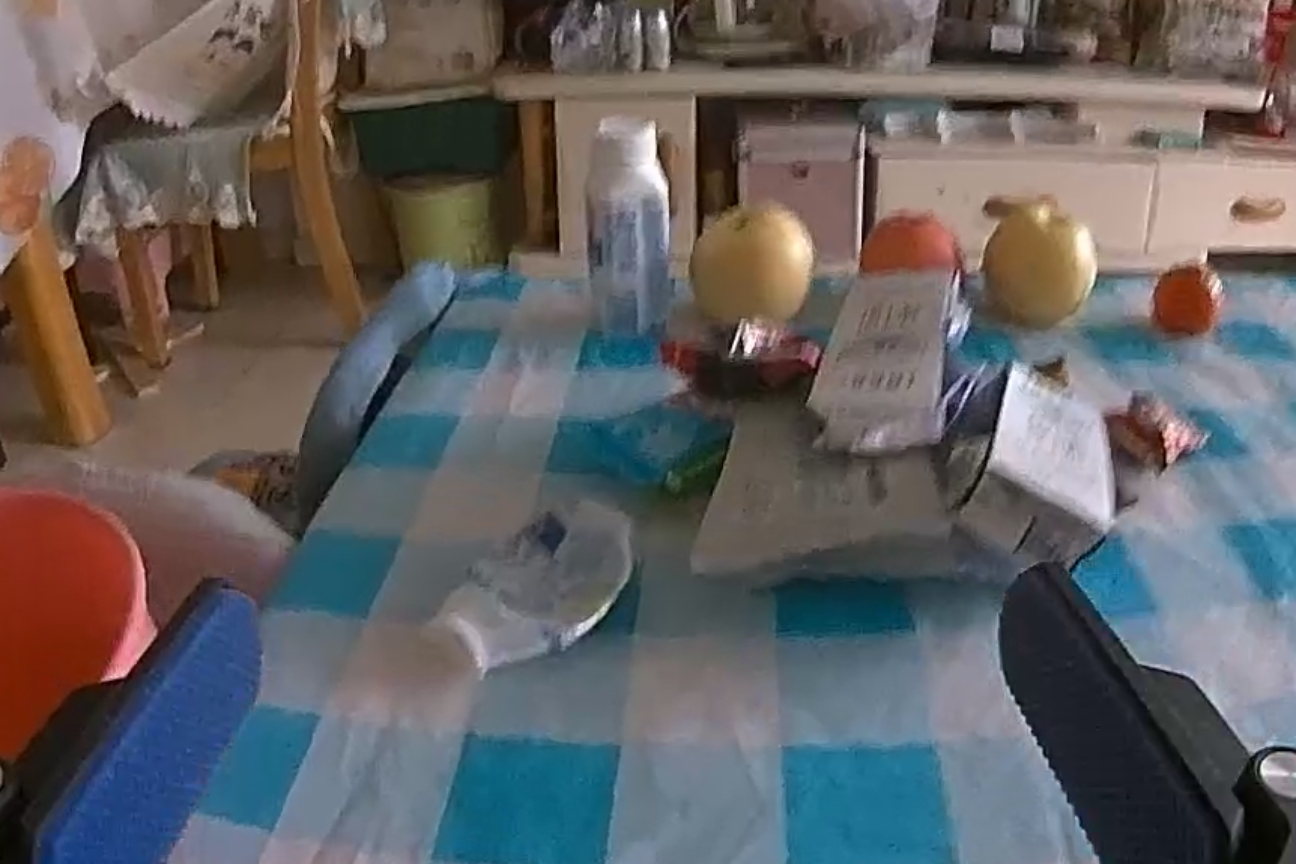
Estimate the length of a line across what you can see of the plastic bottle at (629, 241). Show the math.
True span ≈ 13.8 cm
Edge pixels: (624, 117), (633, 333)
Apparent span = √((633 − 624)² + (333 − 117)²) = 216 px
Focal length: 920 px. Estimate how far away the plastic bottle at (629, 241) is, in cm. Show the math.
Distance from the camera = focal length × true span ÷ apparent span = 920 × 13.8 ÷ 216 = 58.8 cm
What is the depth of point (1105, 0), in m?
1.554
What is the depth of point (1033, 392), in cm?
37.7
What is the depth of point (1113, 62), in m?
1.567
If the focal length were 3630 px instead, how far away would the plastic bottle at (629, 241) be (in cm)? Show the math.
Distance from the camera = focal length × true span ÷ apparent span = 3630 × 13.8 ÷ 216 = 231.9 cm
